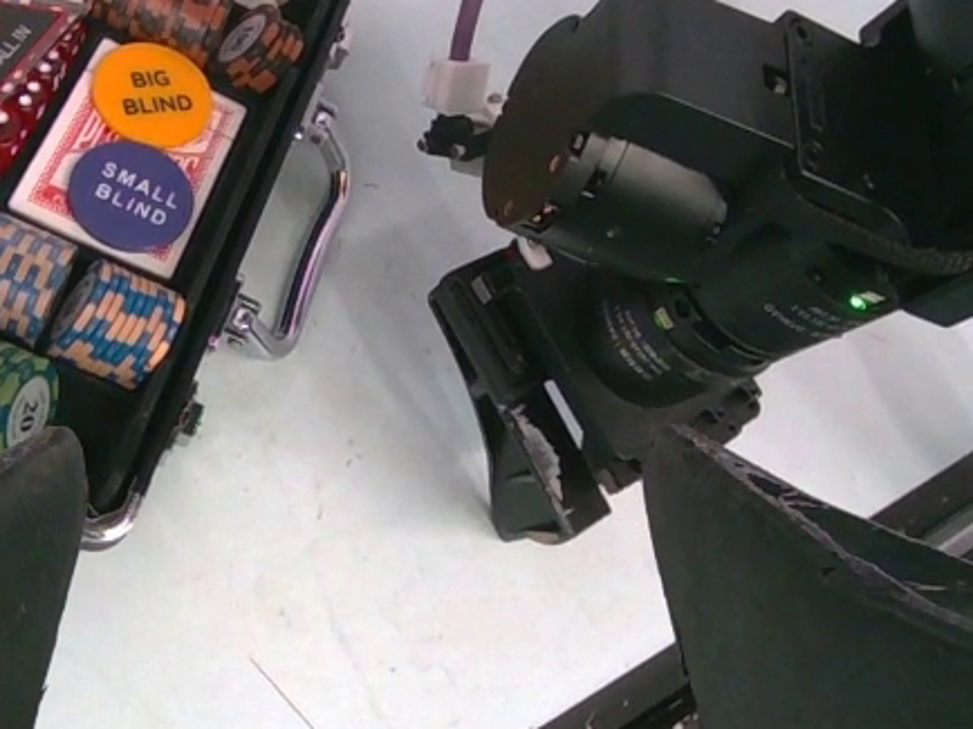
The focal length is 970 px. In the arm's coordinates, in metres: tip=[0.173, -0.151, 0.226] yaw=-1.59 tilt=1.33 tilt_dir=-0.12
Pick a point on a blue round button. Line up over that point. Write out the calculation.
Blue round button: at (133, 198)
Spot straight below the gripper: (133, 631)
Error right in the picture ≈ -0.019 m
Error up in the picture ≈ 0.156 m
Picture right, in the arm's axes = (cos(yaw), sin(yaw)) = (cos(-1.59), sin(-1.59)) = (-0.019, -1.000)
Picture up, in the arm's axes = (-sin(yaw), cos(yaw)) = (1.000, -0.019)
Move = error right × picture right + error up × picture up = -0.019 × (-0.019, -1.000) + 0.156 × (1.000, -0.019) = (0.156, 0.016) m
New position = tip + move = (0.173, -0.151) + (0.156, 0.016) = (0.329, -0.135) m
Length of the move = √(0.156² + 0.016²) = 0.157 m
Lined up already (within 0.02 m)? 0.157 ≥ 0.02, so no
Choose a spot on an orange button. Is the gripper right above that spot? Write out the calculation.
Orange button: at (153, 95)
Spot straight below the gripper: (133, 631)
Error right in the picture ≈ -0.016 m (measured parallel to the ground, though from here the point appears right of the landing spot)
Error up in the picture ≈ 0.205 m
Picture right, in the arm's axes = (cos(yaw), sin(yaw)) = (cos(-1.59), sin(-1.59)) = (-0.019, -1.000)
Picture up, in the arm's axes = (-sin(yaw), cos(yaw)) = (1.000, -0.019)
Move = error right × picture right + error up × picture up = -0.016 × (-0.019, -1.000) + 0.205 × (1.000, -0.019) = (0.205, 0.012) m
New position = tip + move = (0.173, -0.151) + (0.205, 0.012) = (0.378, -0.139) m
Length of the move = √(0.205² + 0.012²) = 0.205 m
Lined up (within 0.02 m)? 0.205 ≥ 0.02, so no
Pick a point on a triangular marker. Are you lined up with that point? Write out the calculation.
Triangular marker: at (1, 23)
Spot straight below the gripper: (133, 631)
Error right in the picture ≈ -0.076 m
Error up in the picture ≈ 0.221 m
Picture right, in the arm's axes = (cos(yaw), sin(yaw)) = (cos(-1.59), sin(-1.59)) = (-0.019, -1.000)
Picture up, in the arm's axes = (-sin(yaw), cos(yaw)) = (1.000, -0.019)
Move = error right × picture right + error up × picture up = -0.076 × (-0.019, -1.000) + 0.221 × (1.000, -0.019) = (0.222, 0.072) m
New position = tip + move = (0.173, -0.151) + (0.222, 0.072) = (0.395, -0.079) m
Length of the move = √(0.222² + 0.072²) = 0.233 m
Lined up (within 0.02 m)? 0.233 ≥ 0.02, so no
